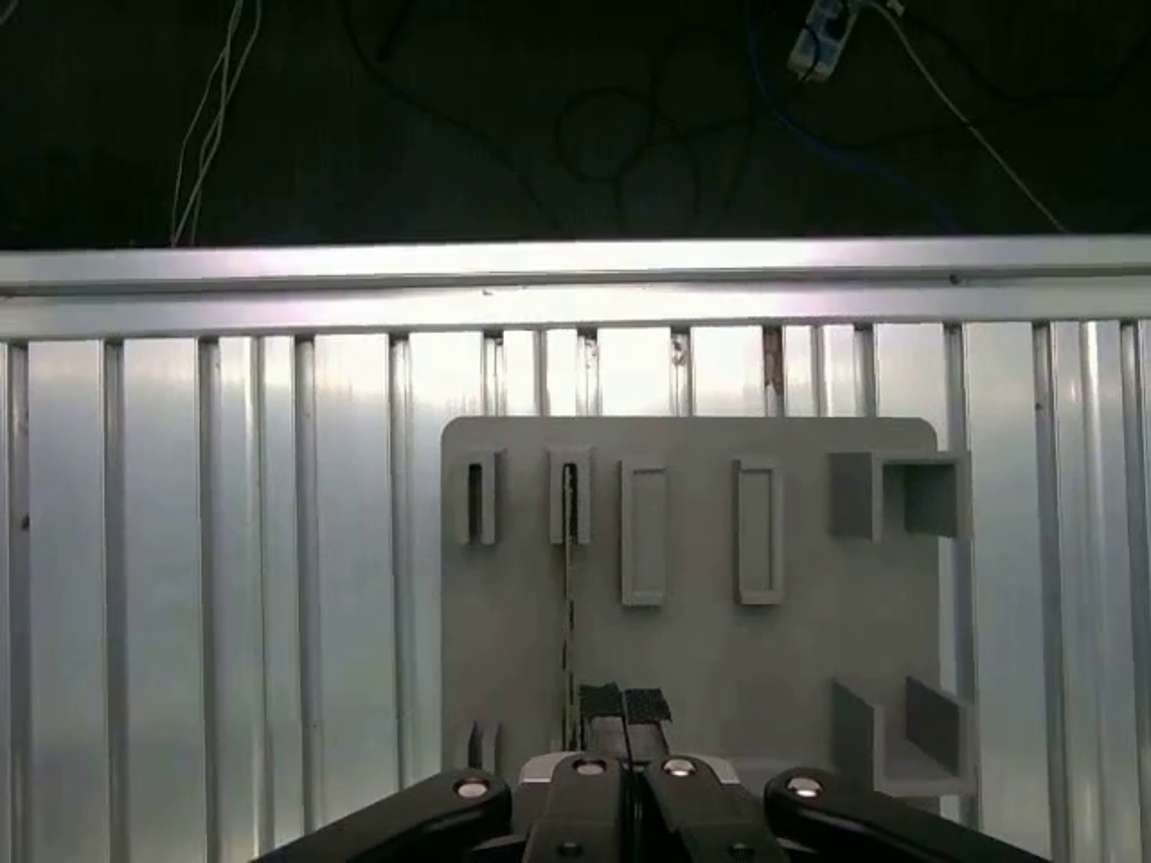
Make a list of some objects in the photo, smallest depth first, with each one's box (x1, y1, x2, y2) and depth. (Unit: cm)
- thin metal strip: [27, 342, 110, 859], 29.1 cm
- thin metal strip: [117, 340, 209, 859], 29.2 cm
- thin metal strip: [257, 336, 306, 847], 29.4 cm
- thin metal strip: [315, 334, 399, 823], 29.6 cm
- thin metal strip: [207, 338, 268, 861], 29.6 cm
- thin metal strip: [399, 333, 484, 784], 30.1 cm
- thin metal strip: [502, 331, 541, 415], 30.2 cm
- thin metal strip: [597, 327, 676, 415], 30.3 cm
- thin metal strip: [543, 329, 583, 415], 30.3 cm
- thin metal strip: [1050, 324, 1142, 861], 30.4 cm
- thin metal strip: [691, 327, 766, 415], 30.4 cm
- thin metal strip: [816, 325, 861, 417], 30.6 cm
- thin metal strip: [782, 325, 820, 417], 30.6 cm
- thin metal strip: [0, 236, 1151, 295], 30.7 cm
- thin metal strip: [962, 324, 1050, 856], 30.8 cm
- thin metal strip: [1124, 320, 1151, 850], 31.1 cm

